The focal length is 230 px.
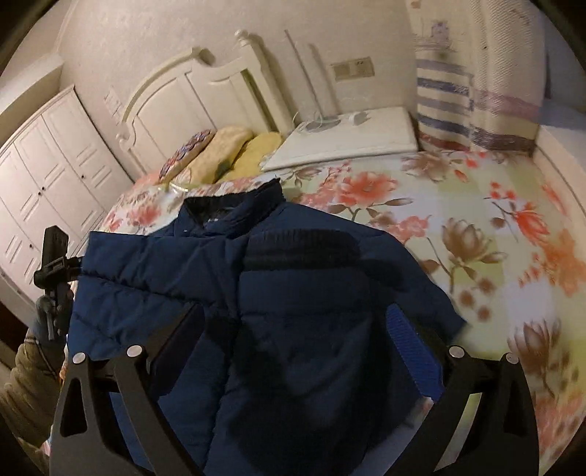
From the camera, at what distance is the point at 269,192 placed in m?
0.264

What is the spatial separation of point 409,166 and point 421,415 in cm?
26.4

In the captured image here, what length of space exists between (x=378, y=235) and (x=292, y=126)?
0.971 meters

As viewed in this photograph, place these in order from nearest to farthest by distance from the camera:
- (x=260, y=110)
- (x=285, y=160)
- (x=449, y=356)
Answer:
(x=449, y=356)
(x=285, y=160)
(x=260, y=110)

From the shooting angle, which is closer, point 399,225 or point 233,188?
point 399,225

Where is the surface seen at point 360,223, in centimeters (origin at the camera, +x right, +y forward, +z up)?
(6.5, 21.8, 1.9)

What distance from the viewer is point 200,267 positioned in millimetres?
139

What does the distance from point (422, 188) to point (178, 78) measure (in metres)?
1.298

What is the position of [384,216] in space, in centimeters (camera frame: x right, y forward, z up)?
(8.8, 21.2, 2.6)

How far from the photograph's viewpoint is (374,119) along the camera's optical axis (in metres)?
0.718

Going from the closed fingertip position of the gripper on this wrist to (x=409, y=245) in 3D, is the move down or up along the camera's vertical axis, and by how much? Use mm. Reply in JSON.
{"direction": "up", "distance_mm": 34}

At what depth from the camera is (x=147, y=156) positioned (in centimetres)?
145.0

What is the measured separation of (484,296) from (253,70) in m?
1.068

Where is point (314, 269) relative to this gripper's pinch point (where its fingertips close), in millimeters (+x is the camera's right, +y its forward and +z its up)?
(10, 3, 21)

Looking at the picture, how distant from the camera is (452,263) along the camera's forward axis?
152mm

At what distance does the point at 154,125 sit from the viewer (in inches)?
46.26

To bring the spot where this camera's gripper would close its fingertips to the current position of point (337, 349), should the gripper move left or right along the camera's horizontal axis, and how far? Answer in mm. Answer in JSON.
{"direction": "right", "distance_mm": 22}

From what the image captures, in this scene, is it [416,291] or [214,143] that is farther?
[214,143]

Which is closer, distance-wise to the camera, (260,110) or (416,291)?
(416,291)

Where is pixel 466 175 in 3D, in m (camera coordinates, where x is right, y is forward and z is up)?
(0.204, 0.203, 0.080)

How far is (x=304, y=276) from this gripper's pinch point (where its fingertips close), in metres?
0.018

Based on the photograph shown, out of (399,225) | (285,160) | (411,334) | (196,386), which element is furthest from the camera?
(285,160)

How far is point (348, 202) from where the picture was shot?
246mm

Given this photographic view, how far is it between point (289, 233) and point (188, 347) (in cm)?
8.4

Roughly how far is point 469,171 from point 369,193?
0.137 m

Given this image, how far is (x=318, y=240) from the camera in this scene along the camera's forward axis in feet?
0.439

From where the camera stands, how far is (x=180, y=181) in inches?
34.26
